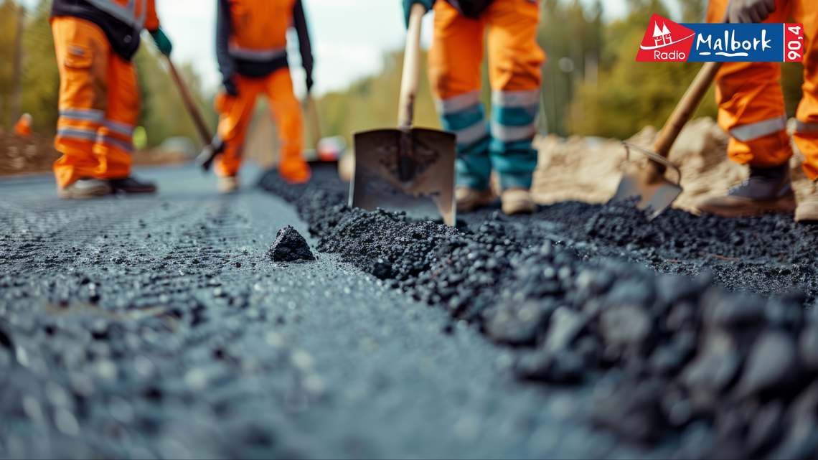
- How far into the scene is the orange high-visibility trousers at <92, 103>, counting from the camera (m)? Roughly is fine.
= 2.7
- From the viewpoint of this shot, is the shovel at <658, 157> under 4 m away?
= Yes.
- What's the camera depth reading for the surface at <500, 15> (m)? Roughly is fine.
= 2.3
